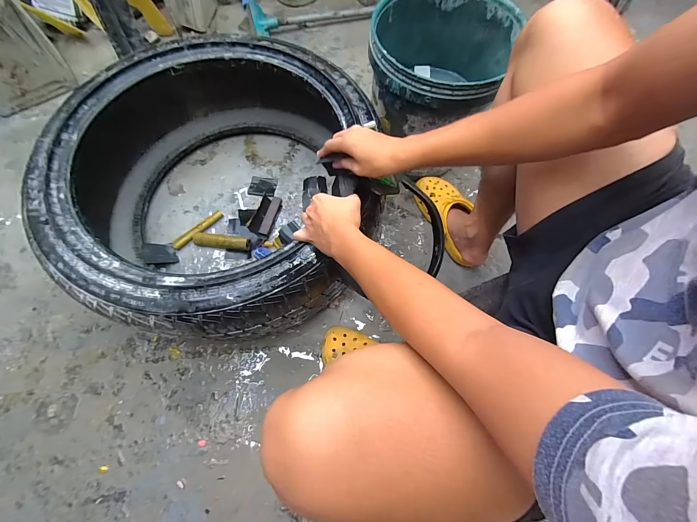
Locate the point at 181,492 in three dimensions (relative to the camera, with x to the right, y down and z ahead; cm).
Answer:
(-32.4, 45.0, 57.0)

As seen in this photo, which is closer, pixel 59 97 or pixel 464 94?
pixel 464 94

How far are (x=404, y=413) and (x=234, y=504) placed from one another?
565mm

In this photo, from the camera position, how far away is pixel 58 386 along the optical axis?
2.068 feet

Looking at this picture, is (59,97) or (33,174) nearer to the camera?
(33,174)

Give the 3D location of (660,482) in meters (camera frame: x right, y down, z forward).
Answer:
(0.119, 0.085, 0.112)

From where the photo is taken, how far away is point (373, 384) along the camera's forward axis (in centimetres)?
23.0

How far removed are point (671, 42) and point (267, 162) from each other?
2.607 feet

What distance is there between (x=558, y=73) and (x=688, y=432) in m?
0.42

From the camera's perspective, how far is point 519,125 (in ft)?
1.06

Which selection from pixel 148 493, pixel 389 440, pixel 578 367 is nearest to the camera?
pixel 578 367

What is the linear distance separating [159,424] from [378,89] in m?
0.84

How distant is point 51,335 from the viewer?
2.183 feet

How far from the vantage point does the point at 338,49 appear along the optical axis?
1.02 m

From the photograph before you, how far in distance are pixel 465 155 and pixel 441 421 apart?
0.992 feet

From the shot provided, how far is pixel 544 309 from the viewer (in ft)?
1.18

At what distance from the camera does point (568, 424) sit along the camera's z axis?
143 millimetres

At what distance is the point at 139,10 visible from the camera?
960mm

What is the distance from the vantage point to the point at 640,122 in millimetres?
274

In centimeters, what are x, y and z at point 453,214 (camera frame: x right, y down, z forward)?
(25.2, -11.1, 70.5)

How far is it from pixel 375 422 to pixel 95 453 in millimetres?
704

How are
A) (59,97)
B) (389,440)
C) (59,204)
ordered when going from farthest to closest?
(59,97) → (59,204) → (389,440)

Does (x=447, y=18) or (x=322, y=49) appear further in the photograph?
(x=322, y=49)
